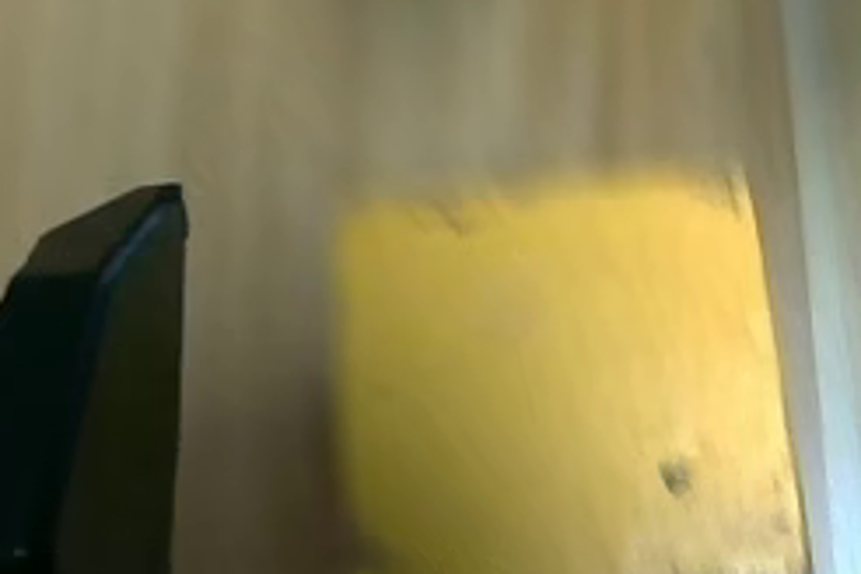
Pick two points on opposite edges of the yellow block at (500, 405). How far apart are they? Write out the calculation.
Actual size ~ 5.1 cm
Edges: (340, 425), (778, 372)
Size in the image = sqrt((778 - 340)**2 + (425 - 372)**2) = 441 px
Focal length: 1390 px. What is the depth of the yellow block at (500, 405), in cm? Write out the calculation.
Depth = focal length * actual size / size in the image = 1390 * 5.1 / 441 = 16.1 cm
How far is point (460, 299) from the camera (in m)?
0.164
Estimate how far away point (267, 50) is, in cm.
26.2
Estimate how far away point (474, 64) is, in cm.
25.9
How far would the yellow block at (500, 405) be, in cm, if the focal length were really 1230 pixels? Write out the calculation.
Depth = focal length * actual size / size in the image = 1230 * 5.1 / 441 = 14.2 cm
